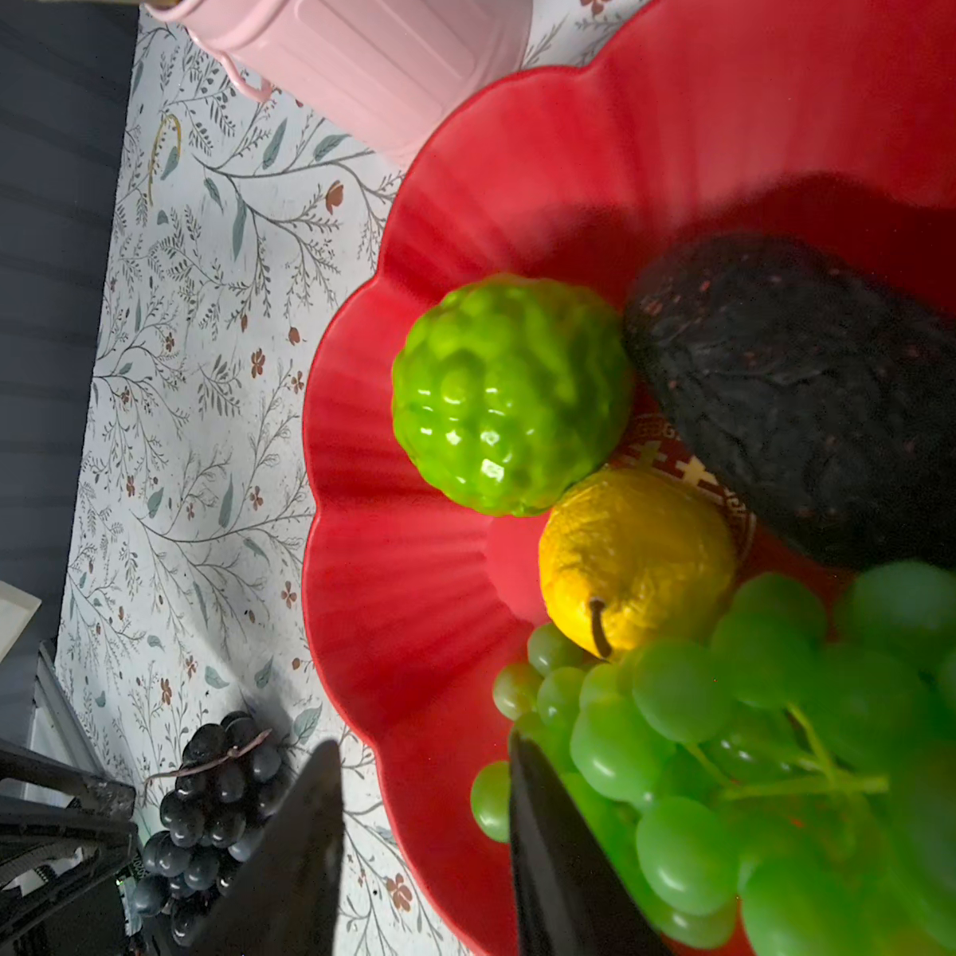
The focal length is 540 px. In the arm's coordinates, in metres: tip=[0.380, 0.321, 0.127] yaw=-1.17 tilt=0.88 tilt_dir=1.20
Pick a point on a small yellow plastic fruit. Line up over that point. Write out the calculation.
Small yellow plastic fruit: pixel (640, 555)
Going straight down, the gripper lands at: (585, 683)
Error right in the picture ~ 0.019 m
Error up in the picture ~ 0.033 m
Picture right, in the arm's axes = (cos(yaw), sin(yaw)) = (cos(-1.17), sin(-1.17)) = (0.390, -0.921)
Picture up, in the arm's axes = (-sin(yaw), cos(yaw)) = (0.921, 0.390)
Move = error right * picture right + error up * picture up = 0.019 * (0.390, -0.921) + 0.033 * (0.921, 0.390) = (0.038, -0.005) m
Target = tip + move = (0.380, 0.321) + (0.038, -0.005) = (0.418, 0.316) m
Distance to move = sqrt(0.038**2 + (-0.005)**2) = 0.038 m
Lined up already (within 0.02 m)? 0.038 >= 0.02, so no
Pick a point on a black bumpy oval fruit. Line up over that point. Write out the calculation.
Black bumpy oval fruit: pixel (847, 406)
Going straight down, the gripper lands at: (585, 683)
Error right in the picture ~ 0.061 m
Error up in the picture ~ 0.061 m
Picture right, in the arm's axes = (cos(yaw), sin(yaw)) = (cos(-1.17), sin(-1.17)) = (0.390, -0.921)
Picture up, in the arm's axes = (-sin(yaw), cos(yaw)) = (0.921, 0.390)
Move = error right * picture right + error up * picture up = 0.061 * (0.390, -0.921) + 0.061 * (0.921, 0.390) = (0.080, -0.032) m
Target = tip + move = (0.380, 0.321) + (0.080, -0.032) = (0.460, 0.289) m
Distance to move = sqrt(0.080**2 + (-0.032)**2) = 0.086 m
Lined up already (within 0.02 m)? 0.086 >= 0.02, so no
